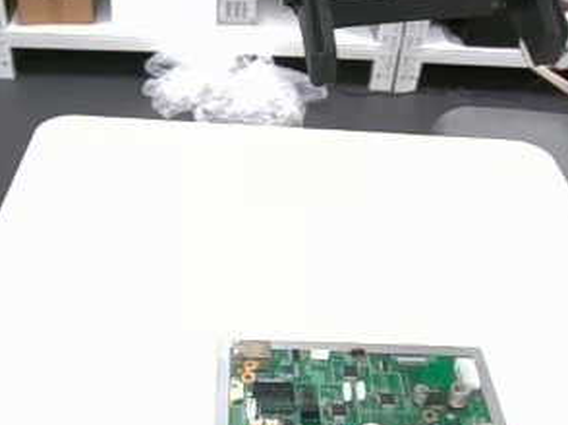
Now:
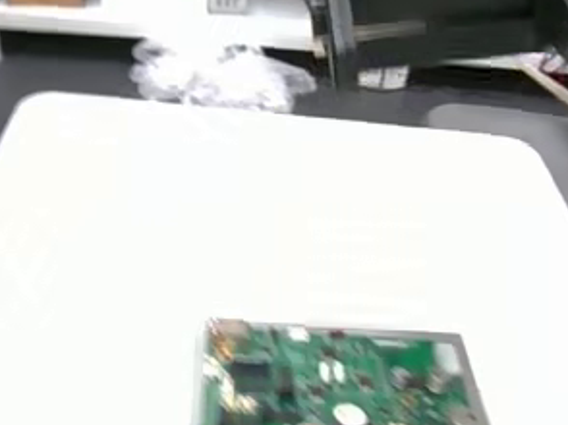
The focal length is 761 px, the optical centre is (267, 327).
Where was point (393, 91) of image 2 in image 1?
[405, 95]
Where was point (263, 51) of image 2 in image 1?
[274, 60]
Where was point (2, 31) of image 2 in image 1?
[16, 50]
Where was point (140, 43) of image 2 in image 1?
[151, 57]
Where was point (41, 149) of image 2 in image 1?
[58, 172]
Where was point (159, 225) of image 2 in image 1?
[177, 243]
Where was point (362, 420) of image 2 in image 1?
out of view
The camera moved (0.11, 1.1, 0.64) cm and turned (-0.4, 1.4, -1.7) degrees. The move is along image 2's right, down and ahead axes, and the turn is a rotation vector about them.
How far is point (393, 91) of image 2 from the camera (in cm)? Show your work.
In image 1: (405, 95)
Lens distortion: small
With the camera's turn undone = (405, 95) rotated by (0.4, -1.4, 1.7) degrees = (393, 94)
Shift in y = 94 - 91 = 3 px, too small to triangulate
Estimated depth ≈ 256.3 cm
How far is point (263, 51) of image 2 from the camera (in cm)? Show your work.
In image 1: (274, 60)
Lens distortion: small
With the camera's turn undone = (274, 60) rotated by (0.4, -1.4, 1.7) degrees = (263, 54)
Shift in y = 54 - 51 = 3 px, too small to triangulate
Estimated depth ≈ 261.0 cm
